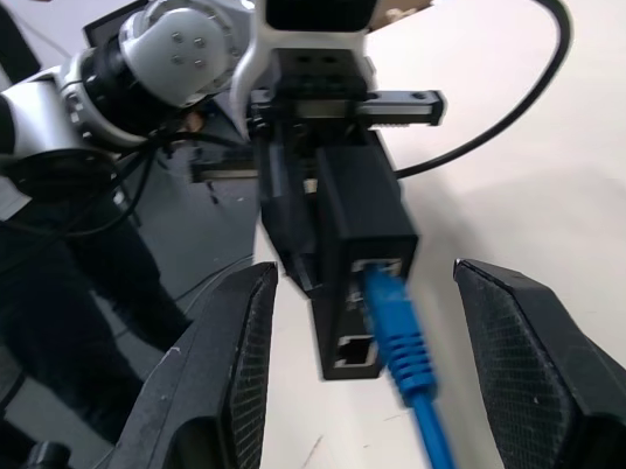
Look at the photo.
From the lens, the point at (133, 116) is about 26.5 centimetres away.
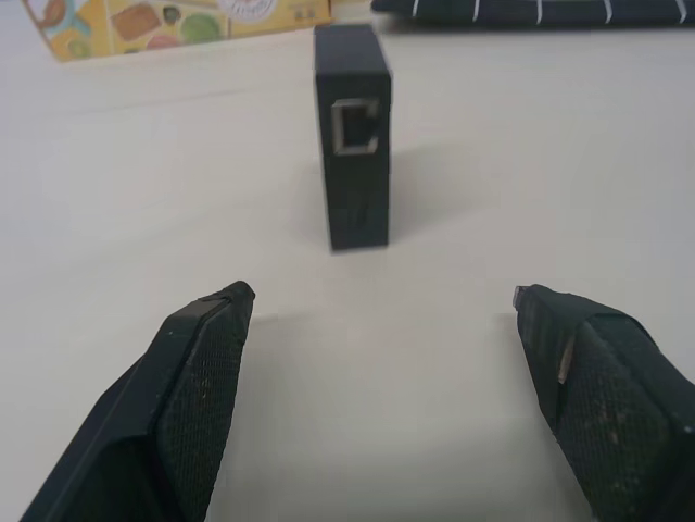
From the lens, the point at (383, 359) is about 10.4 centimetres away.
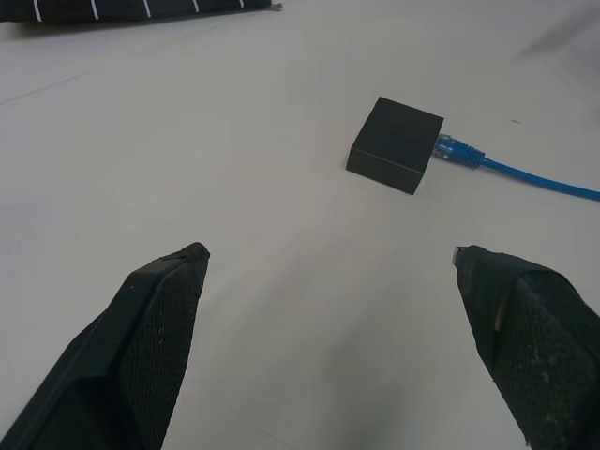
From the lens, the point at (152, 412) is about 6.6 centimetres away.
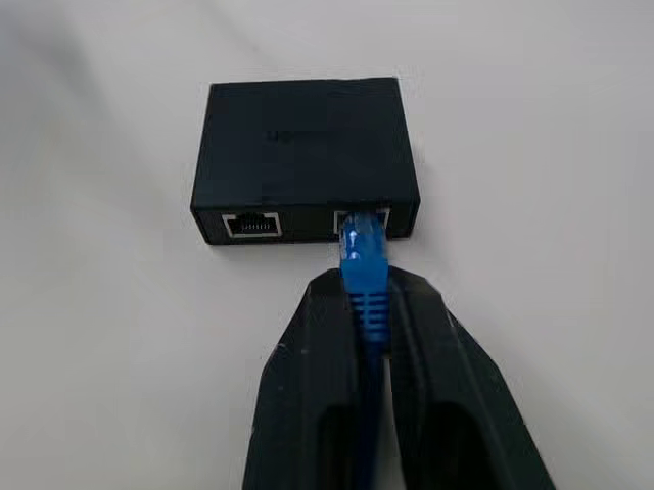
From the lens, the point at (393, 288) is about 8.5 centimetres away.
